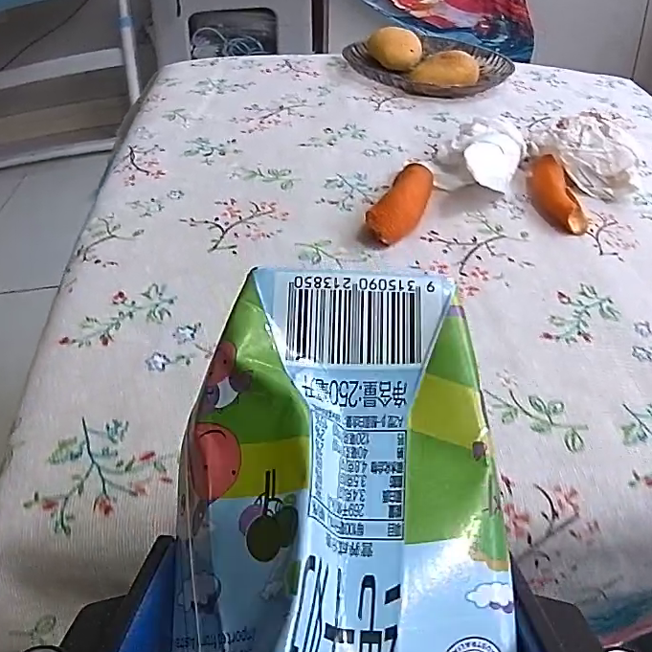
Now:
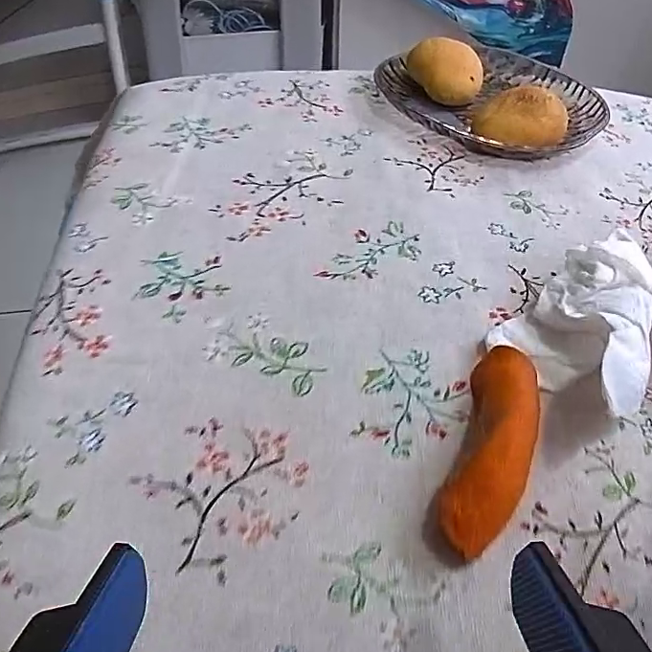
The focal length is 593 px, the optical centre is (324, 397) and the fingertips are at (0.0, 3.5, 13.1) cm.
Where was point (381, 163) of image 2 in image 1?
[345, 100]
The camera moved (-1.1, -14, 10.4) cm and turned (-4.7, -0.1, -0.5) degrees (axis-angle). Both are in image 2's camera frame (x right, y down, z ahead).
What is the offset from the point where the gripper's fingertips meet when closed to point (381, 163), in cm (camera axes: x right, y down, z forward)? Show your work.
Match in image 1: (345, 100)
Lens distortion: too large to triangulate
Depth ≈ 29.0 cm
Right of the camera ≈ 2.9 cm
Down from the camera ≈ -12.2 cm
Offset = (right, down, depth) − fingertips = (2.9, -12.2, 29.0) − (0.0, 3.5, 13.1) = (2.9, -15.7, 15.9) cm
Would the fingertips close on that exact spot? no
